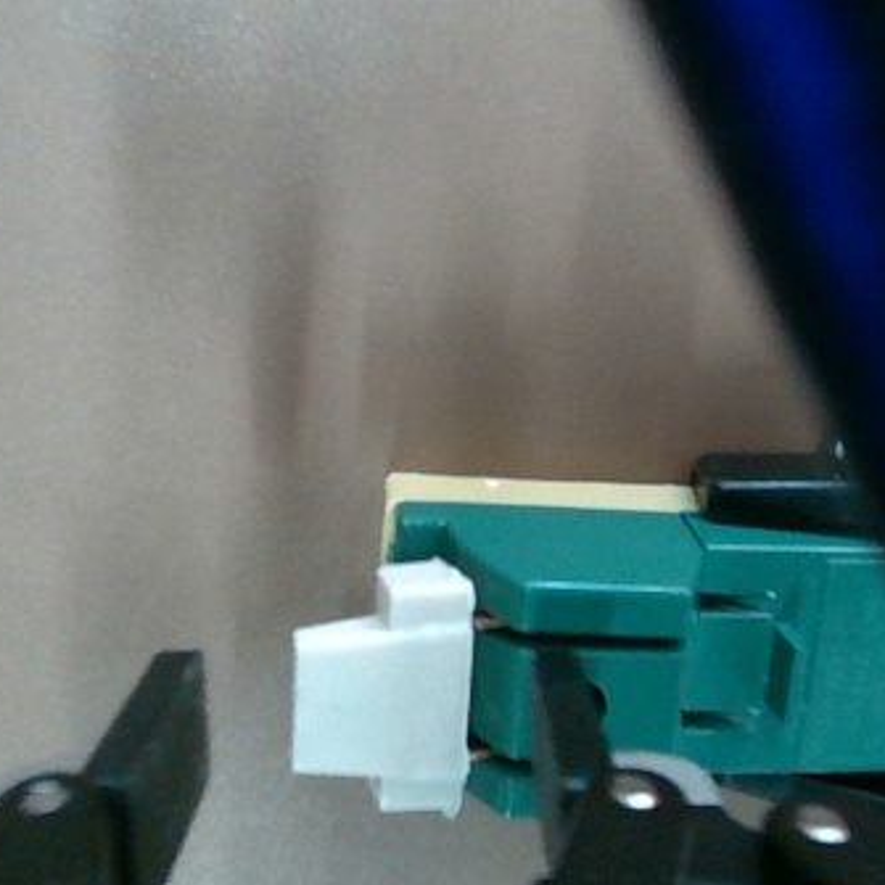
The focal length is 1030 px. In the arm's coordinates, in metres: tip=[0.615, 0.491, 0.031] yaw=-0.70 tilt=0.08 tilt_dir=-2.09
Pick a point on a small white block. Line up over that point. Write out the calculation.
Small white block: at (381, 704)
Spot straight below the gripper: (364, 711)
Error right in the picture ≈ 0.004 m
Error up in the picture ≈ 0.006 m
Picture right, in the arm's axes = (cos(yaw), sin(yaw)) = (cos(-0.70), sin(-0.70)) = (0.765, -0.644)
Picture up, in the arm's axes = (-sin(yaw), cos(yaw)) = (0.644, 0.765)
Move = error right × picture right + error up × picture up = 0.004 × (0.765, -0.644) + 0.006 × (0.644, 0.765) = (0.007, 0.002) m
Target = tip + move = (0.615, 0.491) + (0.007, 0.002) = (0.622, 0.493) m
Length of the move = √(0.007² + 0.002²) = 0.007 m
Lined up already (within 0.02 m)? 0.007 < 0.02, so yes
